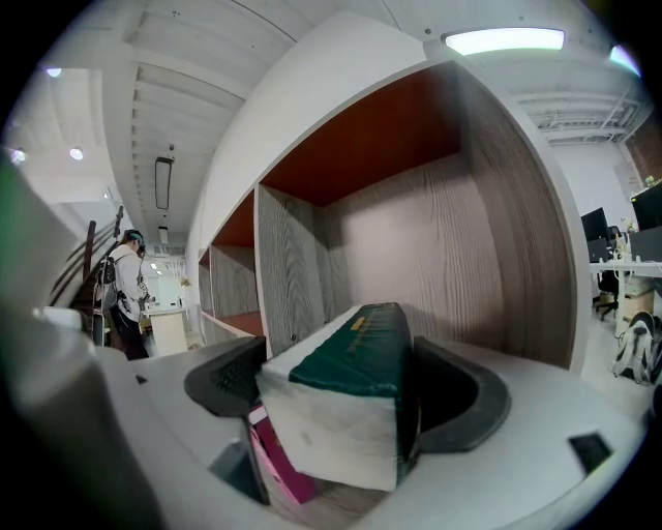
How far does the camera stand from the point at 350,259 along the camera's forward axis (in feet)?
0.808

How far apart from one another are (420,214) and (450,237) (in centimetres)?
4.7

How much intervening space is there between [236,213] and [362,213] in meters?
0.222

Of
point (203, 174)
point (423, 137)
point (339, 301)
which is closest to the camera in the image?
point (423, 137)

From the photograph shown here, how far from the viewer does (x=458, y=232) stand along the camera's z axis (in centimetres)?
15.4

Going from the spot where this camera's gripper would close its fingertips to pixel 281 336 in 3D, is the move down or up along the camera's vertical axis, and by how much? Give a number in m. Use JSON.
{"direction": "down", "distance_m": 0.036}

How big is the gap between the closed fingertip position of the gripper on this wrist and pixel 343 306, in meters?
0.147

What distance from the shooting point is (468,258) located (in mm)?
148

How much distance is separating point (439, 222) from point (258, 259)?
223 mm

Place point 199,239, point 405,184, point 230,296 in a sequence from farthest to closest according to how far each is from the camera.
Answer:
point 199,239, point 230,296, point 405,184

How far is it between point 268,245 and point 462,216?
0.238 m

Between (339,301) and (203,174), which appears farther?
(203,174)

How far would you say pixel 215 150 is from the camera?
139.2cm

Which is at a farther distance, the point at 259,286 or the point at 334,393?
the point at 259,286

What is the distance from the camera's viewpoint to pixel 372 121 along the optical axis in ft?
0.378

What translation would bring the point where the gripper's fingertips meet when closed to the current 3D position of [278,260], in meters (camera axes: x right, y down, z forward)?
(-0.064, -0.057, 0.085)

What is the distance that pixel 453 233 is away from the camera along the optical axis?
0.158 metres

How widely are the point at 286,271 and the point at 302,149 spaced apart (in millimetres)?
146

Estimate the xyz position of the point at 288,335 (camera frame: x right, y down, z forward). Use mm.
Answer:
(-57, 90, 180)

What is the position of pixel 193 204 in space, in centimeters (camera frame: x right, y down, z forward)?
(-265.4, -111.9, 226.5)

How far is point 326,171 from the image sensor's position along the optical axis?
0.604 feet

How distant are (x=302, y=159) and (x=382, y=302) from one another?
0.211m

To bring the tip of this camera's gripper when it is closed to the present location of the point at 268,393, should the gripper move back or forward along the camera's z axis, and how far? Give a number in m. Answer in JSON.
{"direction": "back", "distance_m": 0.030}

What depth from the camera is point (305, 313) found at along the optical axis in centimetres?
21.0

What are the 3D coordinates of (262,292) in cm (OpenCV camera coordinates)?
(-8.2, 3.3, 16.7)

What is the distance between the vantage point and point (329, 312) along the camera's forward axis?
248mm

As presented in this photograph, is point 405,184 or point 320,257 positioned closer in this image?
point 405,184
